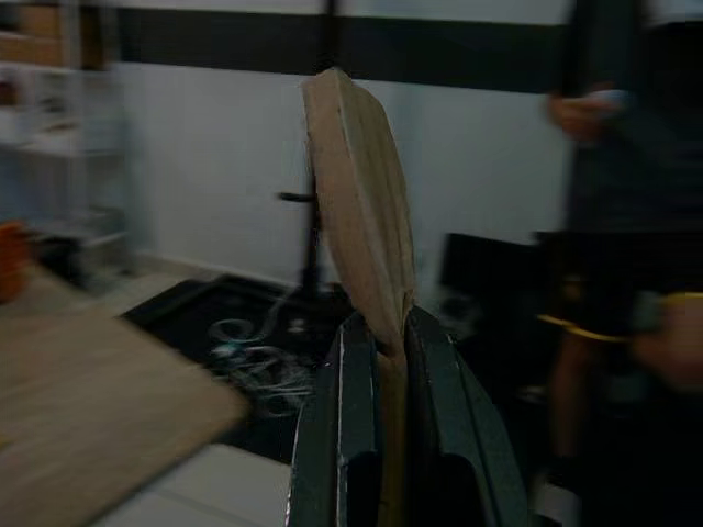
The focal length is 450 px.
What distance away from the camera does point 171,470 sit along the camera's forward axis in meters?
0.270

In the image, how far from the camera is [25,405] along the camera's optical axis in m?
0.316

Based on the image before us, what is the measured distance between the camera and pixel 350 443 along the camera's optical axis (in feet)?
0.212

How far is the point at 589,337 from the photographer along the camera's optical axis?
0.997 meters

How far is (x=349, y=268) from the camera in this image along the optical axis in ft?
0.314

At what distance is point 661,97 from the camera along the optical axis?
2.889 feet

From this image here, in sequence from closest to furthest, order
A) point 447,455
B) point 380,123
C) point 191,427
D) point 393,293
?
1. point 447,455
2. point 393,293
3. point 380,123
4. point 191,427

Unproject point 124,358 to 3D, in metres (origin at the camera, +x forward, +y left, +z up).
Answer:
(0.375, 0.191, -0.085)

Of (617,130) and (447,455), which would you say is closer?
(447,455)

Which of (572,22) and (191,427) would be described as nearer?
(191,427)

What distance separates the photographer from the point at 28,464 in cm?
26.6

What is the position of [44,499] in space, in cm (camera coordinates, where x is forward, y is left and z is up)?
(24.3, 16.7, -13.2)

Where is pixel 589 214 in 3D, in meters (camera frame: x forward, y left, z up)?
(0.972, -0.519, 0.093)

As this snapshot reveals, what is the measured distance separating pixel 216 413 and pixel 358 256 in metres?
0.265

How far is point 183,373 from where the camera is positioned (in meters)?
0.359

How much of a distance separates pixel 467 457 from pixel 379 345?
30 millimetres

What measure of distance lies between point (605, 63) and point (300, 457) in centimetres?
110.5

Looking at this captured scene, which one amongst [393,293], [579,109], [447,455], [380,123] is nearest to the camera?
[447,455]

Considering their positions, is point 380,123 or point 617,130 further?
point 617,130

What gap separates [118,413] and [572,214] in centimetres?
98.6

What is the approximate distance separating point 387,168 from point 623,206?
3.245ft

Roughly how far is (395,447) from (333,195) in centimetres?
5.3

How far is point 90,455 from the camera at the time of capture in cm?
27.3
